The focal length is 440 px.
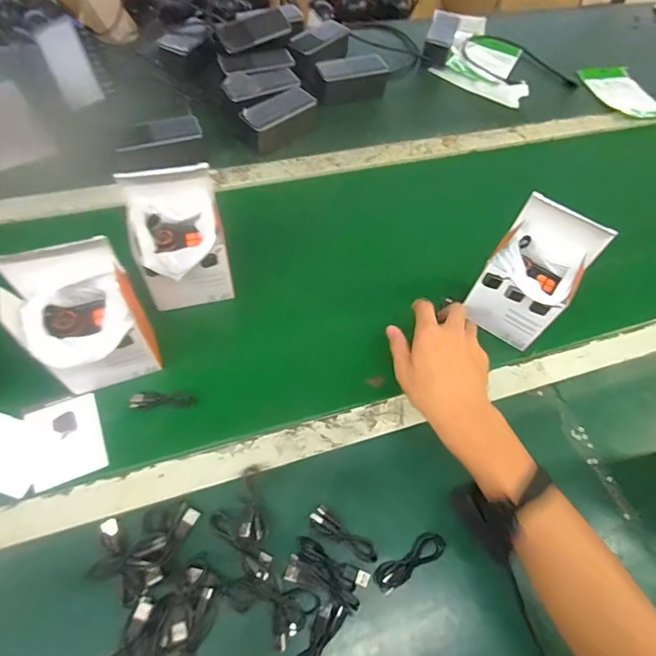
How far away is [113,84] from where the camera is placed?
0.697 m

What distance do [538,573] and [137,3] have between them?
73.67 inches

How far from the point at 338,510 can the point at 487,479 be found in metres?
0.158

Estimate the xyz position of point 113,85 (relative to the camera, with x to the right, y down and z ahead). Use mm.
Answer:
(-338, -382, 696)

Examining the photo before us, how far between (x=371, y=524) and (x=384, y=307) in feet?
0.933

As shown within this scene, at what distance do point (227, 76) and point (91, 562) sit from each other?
0.703 meters

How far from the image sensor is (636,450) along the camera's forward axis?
1.697 ft

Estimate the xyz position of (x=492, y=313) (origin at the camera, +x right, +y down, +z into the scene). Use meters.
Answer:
(0.213, -0.018, 0.572)

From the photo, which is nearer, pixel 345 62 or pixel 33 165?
pixel 33 165

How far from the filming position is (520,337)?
0.556 metres

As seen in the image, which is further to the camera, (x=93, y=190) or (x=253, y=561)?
(x=93, y=190)

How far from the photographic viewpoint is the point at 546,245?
0.518 meters

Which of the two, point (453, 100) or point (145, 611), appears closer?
point (145, 611)

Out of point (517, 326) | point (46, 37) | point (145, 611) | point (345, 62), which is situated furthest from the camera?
point (345, 62)

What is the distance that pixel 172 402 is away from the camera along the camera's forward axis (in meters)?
0.507

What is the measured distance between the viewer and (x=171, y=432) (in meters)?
0.579

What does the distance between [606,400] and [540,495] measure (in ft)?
0.816

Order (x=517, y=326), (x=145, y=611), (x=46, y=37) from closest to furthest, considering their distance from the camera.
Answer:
1. (x=145, y=611)
2. (x=517, y=326)
3. (x=46, y=37)

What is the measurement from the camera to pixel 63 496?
435 millimetres

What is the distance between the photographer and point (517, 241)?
20.02 inches

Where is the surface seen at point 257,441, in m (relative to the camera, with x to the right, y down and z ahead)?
(-0.077, 0.124, 0.481)

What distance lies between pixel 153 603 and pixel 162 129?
59.3 cm

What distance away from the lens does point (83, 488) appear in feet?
1.450
